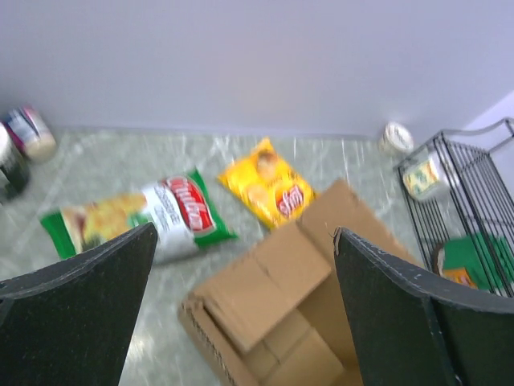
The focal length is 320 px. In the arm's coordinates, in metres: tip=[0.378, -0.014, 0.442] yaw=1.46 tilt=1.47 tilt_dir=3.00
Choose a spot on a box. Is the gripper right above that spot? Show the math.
Box: pixel (267, 322)
Going straight down, the gripper lands at: (166, 348)
Gap right in the picture ≈ 0.097 m
Gap up in the picture ≈ 0.011 m
Picture right, in the arm's axes = (cos(yaw), sin(yaw)) = (cos(1.46), sin(1.46)) = (0.111, 0.994)
Picture up, in the arm's axes = (-sin(yaw), cos(yaw)) = (-0.994, 0.111)
Move = gap right × picture right + gap up × picture up = 0.097 × (0.111, 0.994) + 0.011 × (-0.994, 0.111) = (0.000, 0.098) m
New position = tip + move = (0.378, -0.014) + (0.000, 0.098) = (0.378, 0.084) m
Distance to move = √(0.000² + 0.098²) = 0.098 m
Lined up (within 0.02 m)? 0.098 ≥ 0.02, so no
